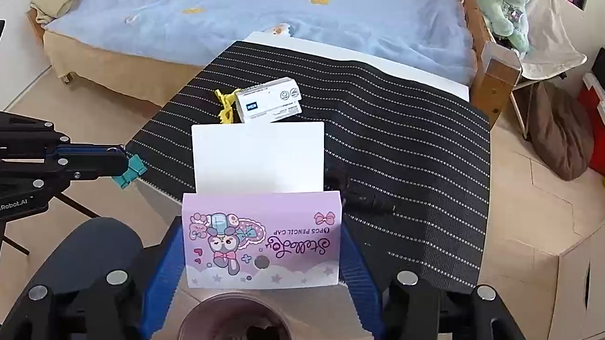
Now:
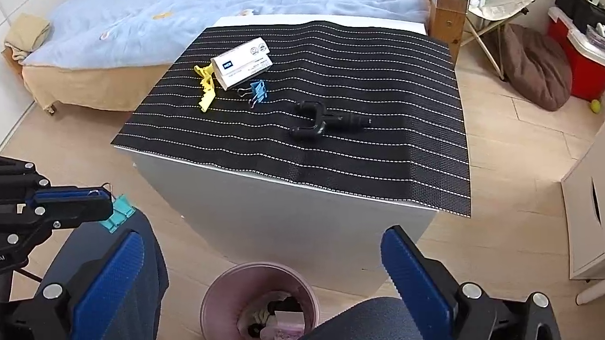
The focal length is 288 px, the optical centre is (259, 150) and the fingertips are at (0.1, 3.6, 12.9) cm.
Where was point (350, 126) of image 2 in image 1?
[372, 208]
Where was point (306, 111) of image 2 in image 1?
[330, 181]
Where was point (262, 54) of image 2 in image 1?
[292, 100]
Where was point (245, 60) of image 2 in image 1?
[272, 105]
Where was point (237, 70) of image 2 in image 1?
[262, 113]
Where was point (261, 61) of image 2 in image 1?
[290, 106]
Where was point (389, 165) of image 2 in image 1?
[402, 261]
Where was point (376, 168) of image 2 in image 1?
[388, 262]
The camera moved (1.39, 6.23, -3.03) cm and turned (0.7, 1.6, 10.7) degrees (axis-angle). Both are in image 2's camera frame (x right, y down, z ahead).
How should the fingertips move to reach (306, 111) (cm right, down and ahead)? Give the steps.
In image 1: (330, 181)
Lens distortion: small
Without the rotation = (330, 181) rotated by (-0.7, -1.6, -10.7) degrees = (326, 171)
Disparity in y = 171 − 111 = 60 px
Pixels from centre = 171 − 150 = 21 px
Depth = (focal length × move down − pixels from centre × move ahead) ÷ disparity = (288 × 6.23 − 21 × (-3.03)) ÷ 60 = (1794.24 − (-63.63)) ÷ 60 = 1857.87 ÷ 60 = 31.0 cm
Right of the camera = (x − centre x) × depth ÷ focal length = (306 − 259) × 31.0 ÷ 288 = 5.1 cm
Down from the camera = (y − centre y) × depth ÷ focal length = (111 − 150) × 31.0 ÷ 288 = -4.2 cm
Offset = (right, down, depth) − fingertips = (5.1, -4.2, 31.0) − (0.1, 3.6, 12.9) = (5.0, -7.8, 18.1) cm
Would the fingertips close on that exact spot? no
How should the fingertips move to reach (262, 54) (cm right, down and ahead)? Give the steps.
In image 1: (292, 100)
Lens distortion: too large to triangulate
Estimated depth ≈ 33.5 cm
Right of the camera ≈ 0.3 cm
Down from the camera ≈ -11.7 cm
Offset = (right, down, depth) − fingertips = (0.3, -11.7, 33.5) − (0.1, 3.6, 12.9) = (0.2, -15.3, 20.6) cm
Would the fingertips close on that exact spot? no
